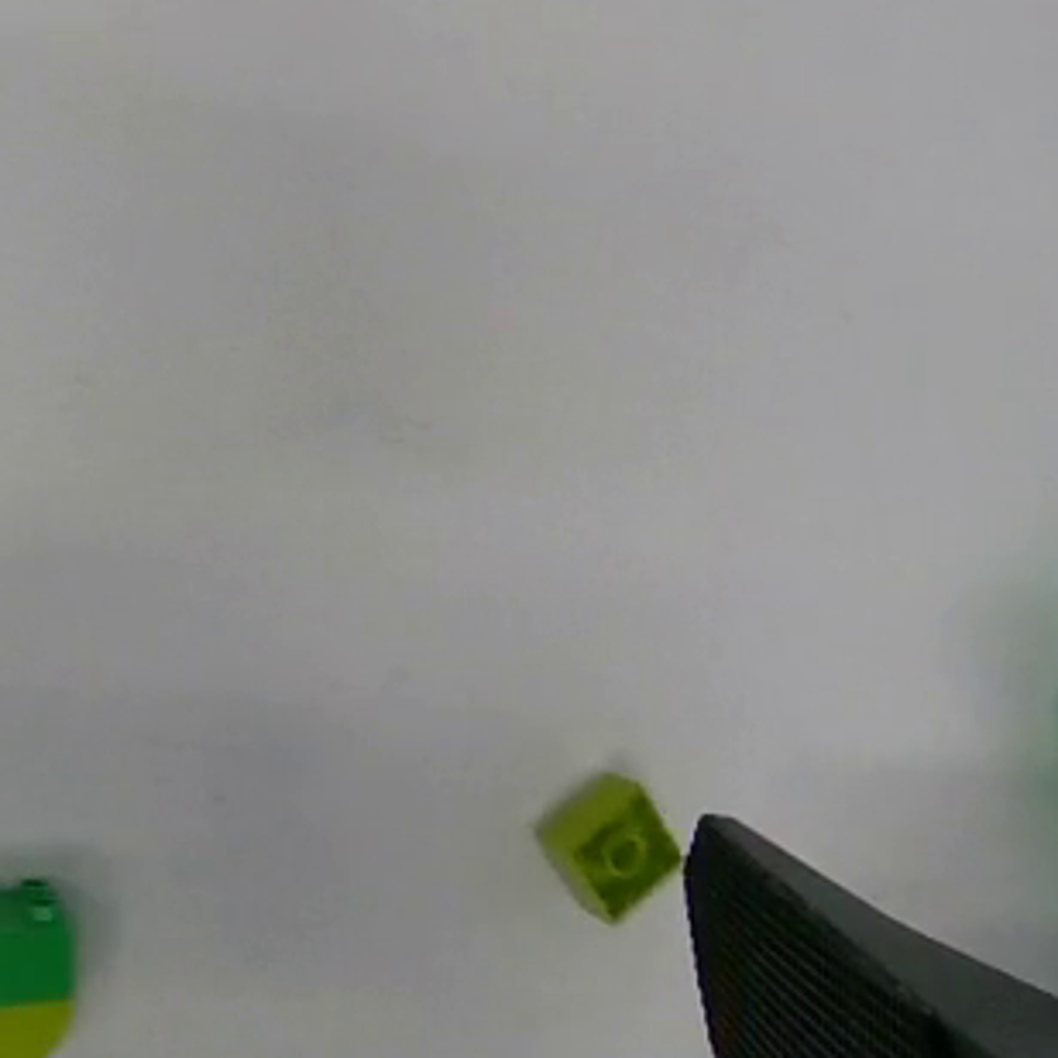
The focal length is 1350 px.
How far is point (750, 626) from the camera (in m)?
0.43
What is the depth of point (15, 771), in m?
0.35
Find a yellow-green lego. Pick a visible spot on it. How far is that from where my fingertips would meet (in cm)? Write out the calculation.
Where the fingertips would meet: at (319, 832), depth ≈ 14.9 cm
Yellow-green lego: at (609, 843), depth ≈ 40.4 cm
Ahead = object depth − fingertip depth = 40.4 − 14.9 = 25.5 cm
Right of the fingertips ≈ 7.7 cm
Down from the fingertips ≈ 3.4 cm
Distance = √(ahead² + right² + down²) = √(25.5² + 7.7² + 3.4²) = 26.9 cm
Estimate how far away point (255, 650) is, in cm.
37.2
